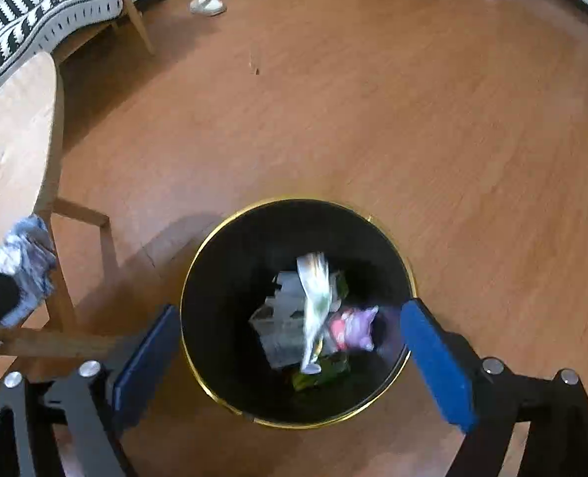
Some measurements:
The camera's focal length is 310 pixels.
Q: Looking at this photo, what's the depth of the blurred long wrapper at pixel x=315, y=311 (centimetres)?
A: 41.5 cm
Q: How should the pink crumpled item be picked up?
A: Reach down from above and pinch it gently, keeping clear of the container's rim.
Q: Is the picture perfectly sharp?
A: No, it is somewhat soft, with some blur on the items in the middle.
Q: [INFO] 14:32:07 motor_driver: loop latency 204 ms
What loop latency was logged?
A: The logged loop latency was 204 ms.
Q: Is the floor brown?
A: Yes, it's brown.
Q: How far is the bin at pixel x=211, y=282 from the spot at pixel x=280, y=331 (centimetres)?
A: 14.0 cm
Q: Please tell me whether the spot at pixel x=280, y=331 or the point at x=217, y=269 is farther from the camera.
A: The spot at pixel x=280, y=331
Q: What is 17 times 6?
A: 17 times 6 is 102.
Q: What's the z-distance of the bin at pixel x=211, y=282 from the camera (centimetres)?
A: 35.6 cm
